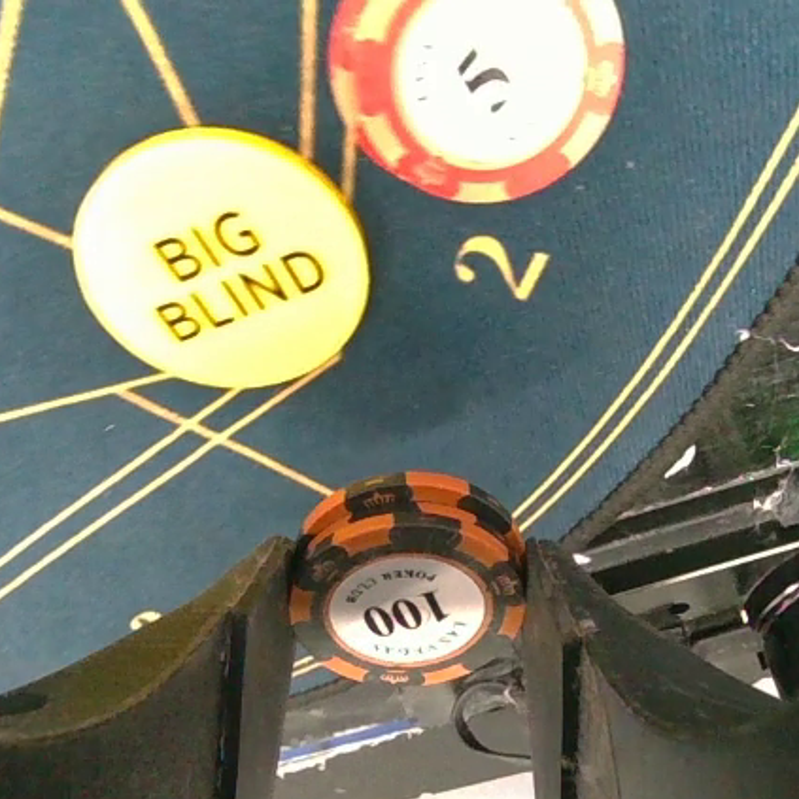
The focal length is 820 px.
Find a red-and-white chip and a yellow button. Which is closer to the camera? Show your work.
Red-and-white chip: pixel (476, 84), depth ≈ 12.0 cm
Yellow button: pixel (220, 254), depth ≈ 14.2 cm
Depths: 12.0 < 14.2
Closer: red-and-white chip
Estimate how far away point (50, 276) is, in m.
0.148
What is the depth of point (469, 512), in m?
0.131
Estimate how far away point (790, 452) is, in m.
0.204
